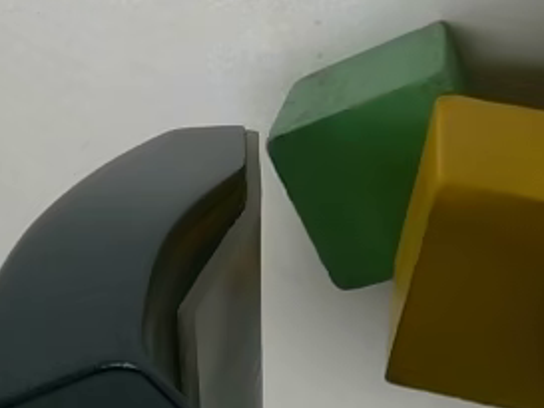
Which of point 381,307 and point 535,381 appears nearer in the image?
point 535,381

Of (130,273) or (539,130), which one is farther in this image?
(539,130)

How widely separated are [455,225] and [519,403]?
0.105 ft

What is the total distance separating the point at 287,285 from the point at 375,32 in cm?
7.6

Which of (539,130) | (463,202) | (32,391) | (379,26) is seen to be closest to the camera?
(32,391)

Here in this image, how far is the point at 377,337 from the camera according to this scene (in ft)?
0.741

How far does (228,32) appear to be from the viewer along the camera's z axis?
0.191m

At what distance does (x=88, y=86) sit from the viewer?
204mm

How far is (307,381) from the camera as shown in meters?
0.239

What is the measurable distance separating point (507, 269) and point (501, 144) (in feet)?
0.073

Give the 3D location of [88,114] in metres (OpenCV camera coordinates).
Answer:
(-0.049, -0.024, 0.208)

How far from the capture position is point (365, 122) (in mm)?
152

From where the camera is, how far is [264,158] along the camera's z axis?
20.5cm

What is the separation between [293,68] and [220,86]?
0.064 feet

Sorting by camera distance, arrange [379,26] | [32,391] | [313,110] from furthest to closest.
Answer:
1. [379,26]
2. [313,110]
3. [32,391]

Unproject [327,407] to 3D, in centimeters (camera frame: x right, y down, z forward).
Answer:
(1.7, 6.4, 24.2)

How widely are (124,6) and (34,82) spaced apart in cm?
3.5

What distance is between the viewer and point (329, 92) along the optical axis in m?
0.167

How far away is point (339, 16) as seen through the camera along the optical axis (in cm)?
18.4

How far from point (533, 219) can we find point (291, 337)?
0.430ft

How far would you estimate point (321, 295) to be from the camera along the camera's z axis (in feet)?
0.729

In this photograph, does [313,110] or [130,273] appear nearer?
[130,273]

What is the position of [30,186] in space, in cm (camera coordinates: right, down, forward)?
(-7.0, -0.5, 22.3)
